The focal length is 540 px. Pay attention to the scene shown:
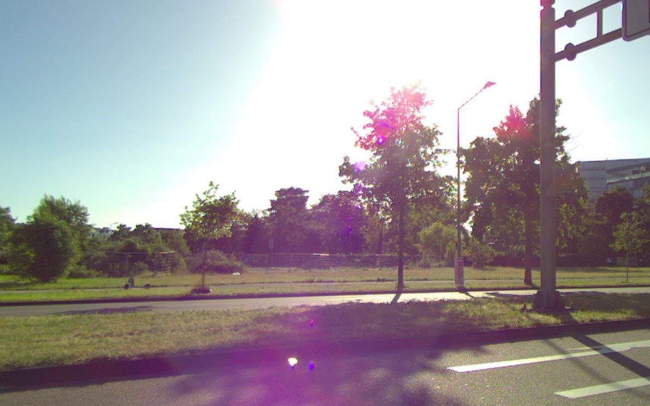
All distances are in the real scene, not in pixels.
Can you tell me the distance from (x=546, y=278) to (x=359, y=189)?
1647cm

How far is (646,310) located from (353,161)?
56.9 feet

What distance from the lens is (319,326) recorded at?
831 cm

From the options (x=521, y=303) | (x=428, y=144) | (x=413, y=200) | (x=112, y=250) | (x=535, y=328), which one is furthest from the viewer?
(x=112, y=250)

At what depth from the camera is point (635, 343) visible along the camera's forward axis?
8.50m

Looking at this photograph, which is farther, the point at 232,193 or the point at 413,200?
the point at 413,200

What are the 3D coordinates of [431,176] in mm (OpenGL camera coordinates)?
(5209, 1218, -26280)

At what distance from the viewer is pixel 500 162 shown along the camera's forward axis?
3171 centimetres

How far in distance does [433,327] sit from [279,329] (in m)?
2.61

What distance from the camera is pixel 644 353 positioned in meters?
7.70

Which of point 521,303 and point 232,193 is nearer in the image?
point 521,303

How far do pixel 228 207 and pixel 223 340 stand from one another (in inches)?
617

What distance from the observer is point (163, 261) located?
48.1 metres

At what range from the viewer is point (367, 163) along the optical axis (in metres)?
27.4

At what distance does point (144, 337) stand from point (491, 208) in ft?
93.3

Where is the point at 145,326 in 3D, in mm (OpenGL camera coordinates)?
(-2797, -1863, -8356)

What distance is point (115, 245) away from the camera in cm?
4897

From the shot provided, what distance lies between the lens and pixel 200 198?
22.0m

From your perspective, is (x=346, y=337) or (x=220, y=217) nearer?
(x=346, y=337)

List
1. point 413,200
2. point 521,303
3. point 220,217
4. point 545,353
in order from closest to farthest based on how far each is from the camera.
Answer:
point 545,353 → point 521,303 → point 220,217 → point 413,200

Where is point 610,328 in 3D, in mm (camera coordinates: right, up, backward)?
(5519, -2320, -10067)

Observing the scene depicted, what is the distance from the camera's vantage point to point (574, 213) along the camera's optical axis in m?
32.1

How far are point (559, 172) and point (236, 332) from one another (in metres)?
26.9
